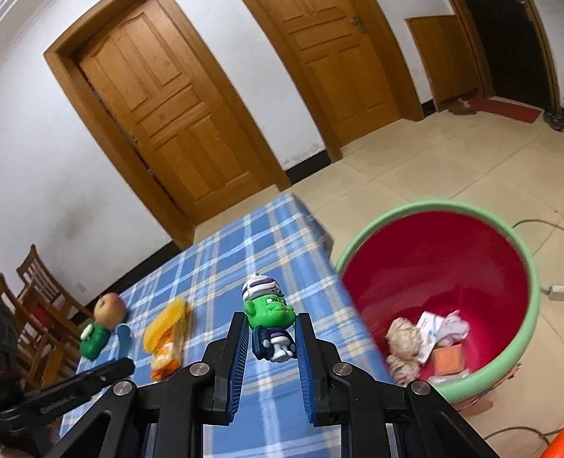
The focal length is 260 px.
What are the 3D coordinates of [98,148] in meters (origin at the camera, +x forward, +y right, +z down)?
(1.380, -1.250, -0.594)

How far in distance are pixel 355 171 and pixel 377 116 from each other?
775 mm

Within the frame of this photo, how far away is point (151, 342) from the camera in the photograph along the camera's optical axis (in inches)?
10.40

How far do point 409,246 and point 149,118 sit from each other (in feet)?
6.46

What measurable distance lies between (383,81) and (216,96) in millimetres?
1375

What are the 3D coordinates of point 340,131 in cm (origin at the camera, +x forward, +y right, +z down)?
(196.8, 47.6, -81.0)

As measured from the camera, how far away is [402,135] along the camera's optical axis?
1.74m

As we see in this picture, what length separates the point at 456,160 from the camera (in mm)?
1206

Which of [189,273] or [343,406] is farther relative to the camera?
[189,273]

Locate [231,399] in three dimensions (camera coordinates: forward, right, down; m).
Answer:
(0.064, -0.015, 0.051)

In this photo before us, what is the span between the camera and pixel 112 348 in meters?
0.35

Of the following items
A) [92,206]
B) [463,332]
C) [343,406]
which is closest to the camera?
[343,406]

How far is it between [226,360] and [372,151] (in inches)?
74.40

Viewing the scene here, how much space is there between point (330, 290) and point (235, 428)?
0.16m

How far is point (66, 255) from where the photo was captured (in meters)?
1.64

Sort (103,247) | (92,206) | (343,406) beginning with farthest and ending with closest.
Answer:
(103,247) → (92,206) → (343,406)

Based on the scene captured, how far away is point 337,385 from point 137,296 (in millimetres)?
504

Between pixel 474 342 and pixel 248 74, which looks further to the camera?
pixel 248 74

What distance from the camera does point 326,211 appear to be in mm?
1412

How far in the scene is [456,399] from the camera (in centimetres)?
12.3

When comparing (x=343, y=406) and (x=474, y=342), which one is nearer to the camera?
(x=343, y=406)

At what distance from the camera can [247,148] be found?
1872 mm

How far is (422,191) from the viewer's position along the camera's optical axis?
3.802ft
